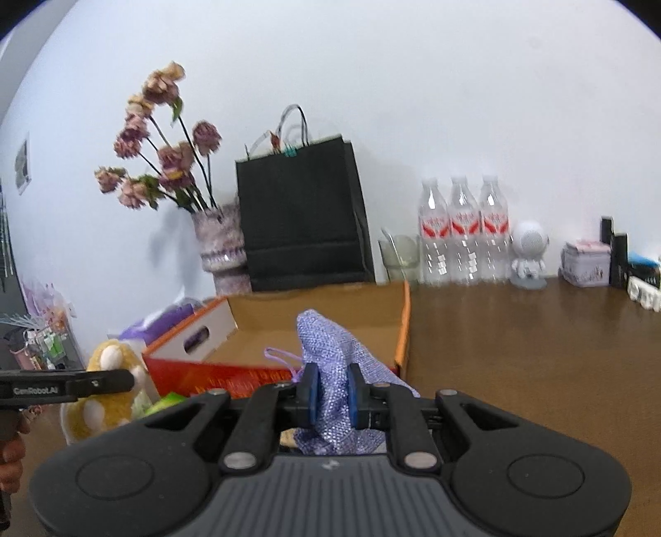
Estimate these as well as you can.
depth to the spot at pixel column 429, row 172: 23.3 inches.
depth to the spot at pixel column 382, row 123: 22.8 inches.
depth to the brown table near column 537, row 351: 13.3 inches.
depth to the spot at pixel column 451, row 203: 22.5 inches.
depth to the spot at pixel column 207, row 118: 26.7 inches.
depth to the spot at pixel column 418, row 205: 24.1 inches.
